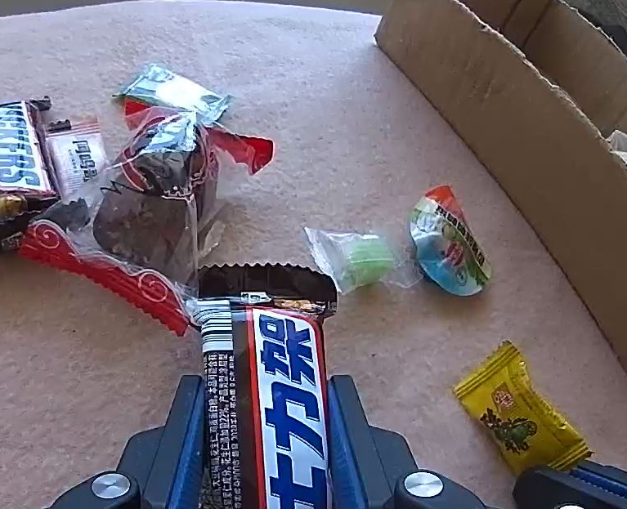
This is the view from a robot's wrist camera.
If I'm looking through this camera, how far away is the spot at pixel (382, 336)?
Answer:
Around 6.4 inches.
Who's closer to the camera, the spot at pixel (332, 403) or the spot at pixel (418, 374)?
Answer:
The spot at pixel (332, 403).
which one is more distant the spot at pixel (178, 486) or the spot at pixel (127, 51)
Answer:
The spot at pixel (127, 51).
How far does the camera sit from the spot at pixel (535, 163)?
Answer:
Around 8.4 inches.
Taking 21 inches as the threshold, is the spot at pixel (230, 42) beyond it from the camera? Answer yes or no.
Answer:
No.
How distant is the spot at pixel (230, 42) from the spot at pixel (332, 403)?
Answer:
Around 7.7 inches.
